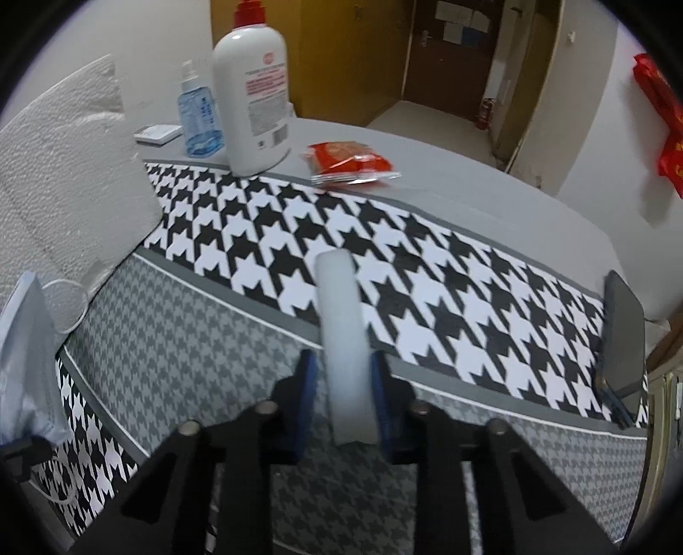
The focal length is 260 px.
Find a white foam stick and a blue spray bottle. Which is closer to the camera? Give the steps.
White foam stick: pixel (345, 340), depth ≈ 12.8 cm
Blue spray bottle: pixel (202, 133), depth ≈ 24.0 cm
Compare the depths: 12.8 < 24.0
Closer: white foam stick
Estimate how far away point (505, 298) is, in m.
0.157
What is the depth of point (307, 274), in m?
0.162
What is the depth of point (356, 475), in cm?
9.9
